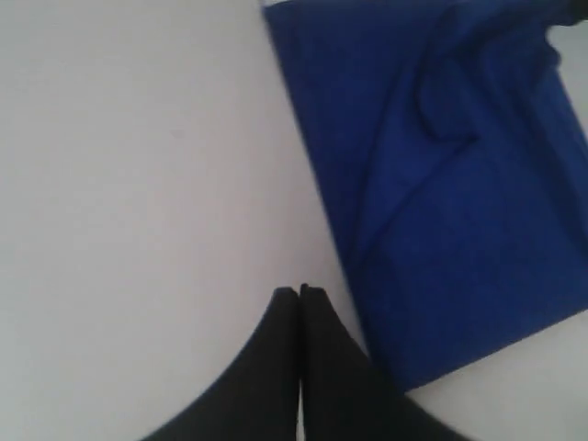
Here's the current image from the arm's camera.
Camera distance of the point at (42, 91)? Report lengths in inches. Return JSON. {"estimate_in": 13.3}
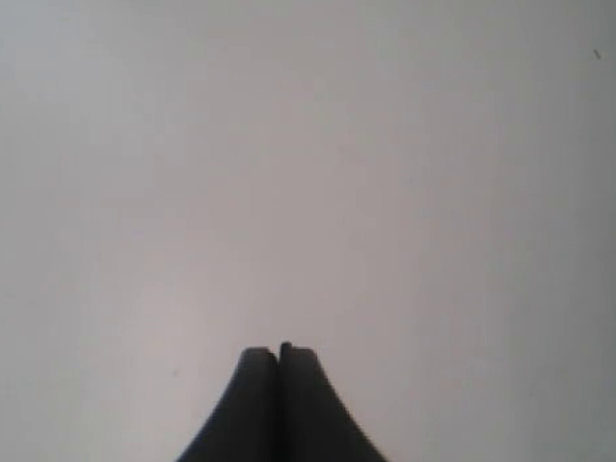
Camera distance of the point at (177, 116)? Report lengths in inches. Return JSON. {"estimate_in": 15.4}
